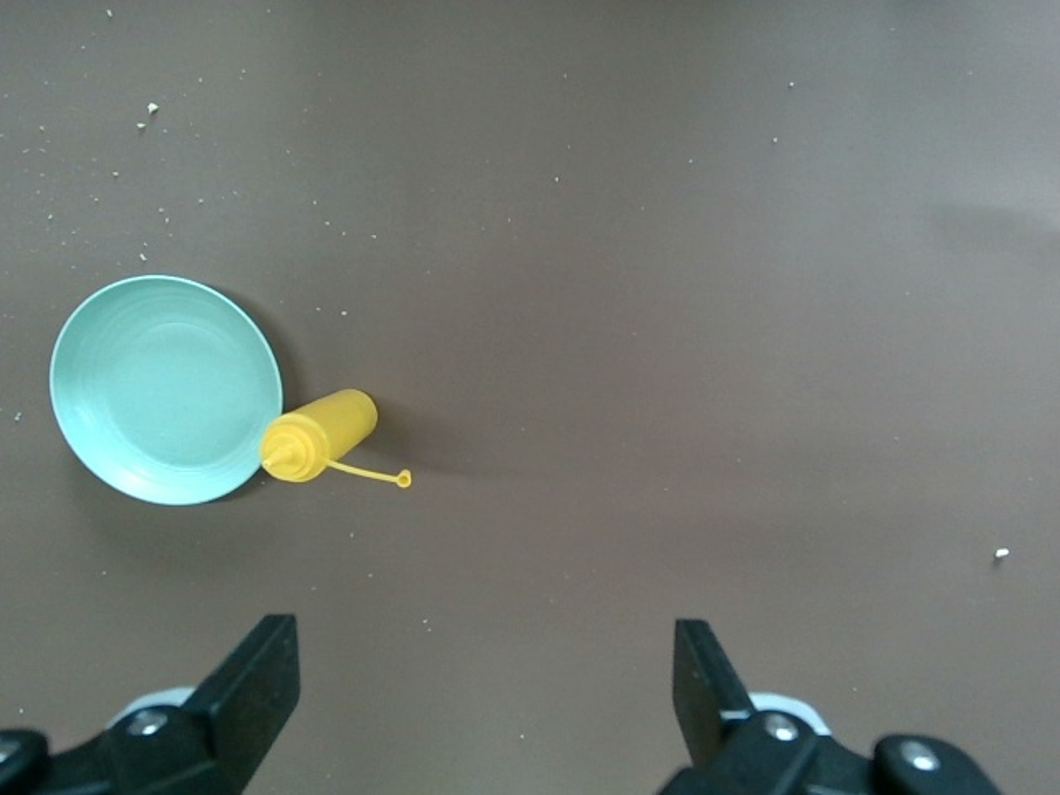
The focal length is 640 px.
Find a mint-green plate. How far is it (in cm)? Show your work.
Position in the image: (168, 393)
Edges: (122, 491), (204, 287)
Apparent size = √((204 − 122)² + (491 − 287)²) = 220 px
Physical size ≈ 19.5 cm
Distance = focal length × physical size / apparent size = 640 × 19.5 / 220 = 56.7 cm
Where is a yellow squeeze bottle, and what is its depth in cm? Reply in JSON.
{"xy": [307, 439], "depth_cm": 42.2}
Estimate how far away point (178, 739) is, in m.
0.10
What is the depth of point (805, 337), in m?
0.56
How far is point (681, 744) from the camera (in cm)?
62.5
